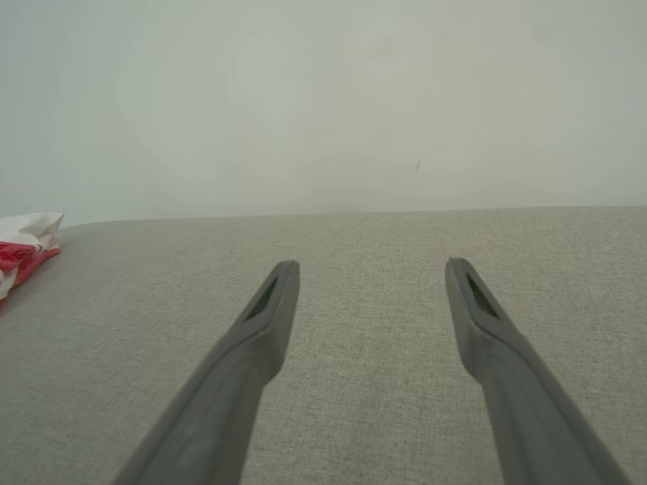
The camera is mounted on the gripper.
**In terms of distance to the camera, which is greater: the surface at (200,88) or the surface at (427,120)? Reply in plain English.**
I'd go with the surface at (200,88).

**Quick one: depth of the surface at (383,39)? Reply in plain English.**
Somewhere near 44.8 centimetres.

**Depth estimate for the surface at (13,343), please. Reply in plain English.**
Its depth is about 30.2 centimetres.

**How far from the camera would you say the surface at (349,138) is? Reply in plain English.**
The depth is 52.1 centimetres.

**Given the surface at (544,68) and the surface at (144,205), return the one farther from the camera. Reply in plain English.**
The more distant is the surface at (144,205).

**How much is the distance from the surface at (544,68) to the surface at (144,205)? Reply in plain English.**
Approximately 68.6 centimetres.

